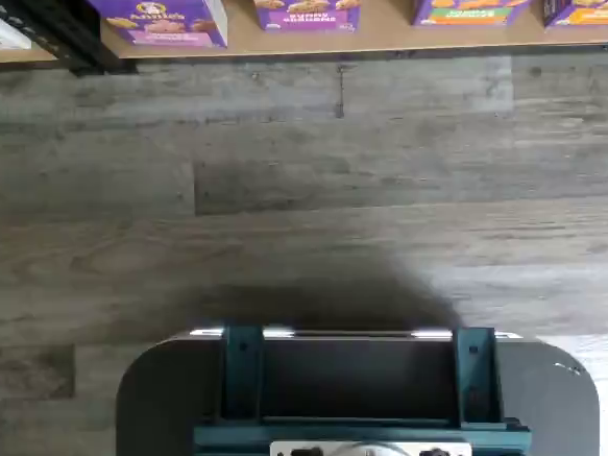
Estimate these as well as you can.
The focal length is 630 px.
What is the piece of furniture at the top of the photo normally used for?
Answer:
Storing or displaying items
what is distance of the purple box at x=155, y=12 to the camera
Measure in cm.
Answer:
77.6 cm
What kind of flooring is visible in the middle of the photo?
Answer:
Grey wood-look planks
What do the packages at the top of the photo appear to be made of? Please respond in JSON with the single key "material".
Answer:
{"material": "cardboard"}
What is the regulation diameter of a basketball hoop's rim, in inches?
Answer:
18 inches
